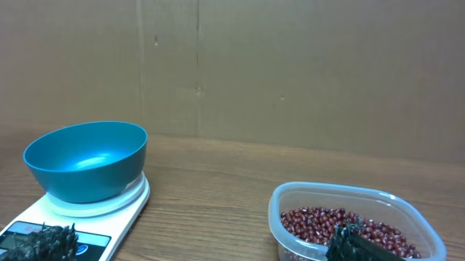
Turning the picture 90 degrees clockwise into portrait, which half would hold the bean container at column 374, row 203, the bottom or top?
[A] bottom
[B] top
A
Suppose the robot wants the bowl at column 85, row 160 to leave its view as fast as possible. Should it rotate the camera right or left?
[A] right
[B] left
A
